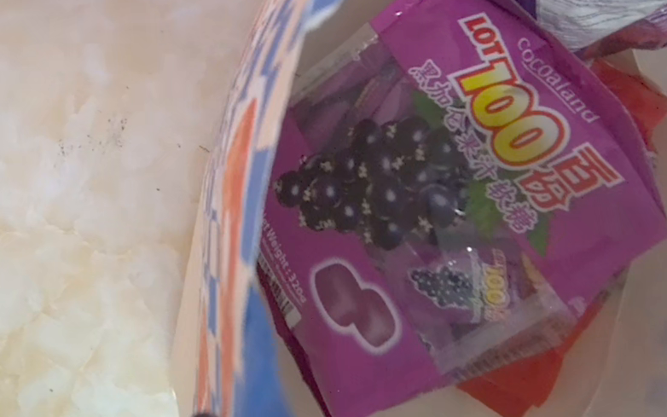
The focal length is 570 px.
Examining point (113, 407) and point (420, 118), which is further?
point (113, 407)

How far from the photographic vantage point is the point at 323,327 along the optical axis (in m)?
0.25

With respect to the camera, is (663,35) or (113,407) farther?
(113,407)

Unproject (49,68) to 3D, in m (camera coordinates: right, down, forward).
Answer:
(-0.175, -0.079, 0.321)

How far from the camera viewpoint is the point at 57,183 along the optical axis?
0.32 m

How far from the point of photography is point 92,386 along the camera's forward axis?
31.9 centimetres

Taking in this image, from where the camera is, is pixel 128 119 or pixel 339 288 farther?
pixel 128 119

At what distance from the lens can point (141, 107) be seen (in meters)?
0.33

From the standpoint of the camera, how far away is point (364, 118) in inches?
9.80

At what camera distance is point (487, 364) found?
250 mm

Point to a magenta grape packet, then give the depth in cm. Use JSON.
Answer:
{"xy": [467, 209], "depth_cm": 24.5}

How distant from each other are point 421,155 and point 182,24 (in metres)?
0.18

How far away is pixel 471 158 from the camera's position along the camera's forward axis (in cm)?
24.3

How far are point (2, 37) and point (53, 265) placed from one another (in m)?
0.14

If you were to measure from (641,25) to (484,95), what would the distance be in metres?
0.07

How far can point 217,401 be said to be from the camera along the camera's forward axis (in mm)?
91

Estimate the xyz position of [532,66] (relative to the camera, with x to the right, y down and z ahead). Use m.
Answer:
(0.076, -0.054, 0.240)

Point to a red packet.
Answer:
(520,385)

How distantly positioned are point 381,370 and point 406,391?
0.01m
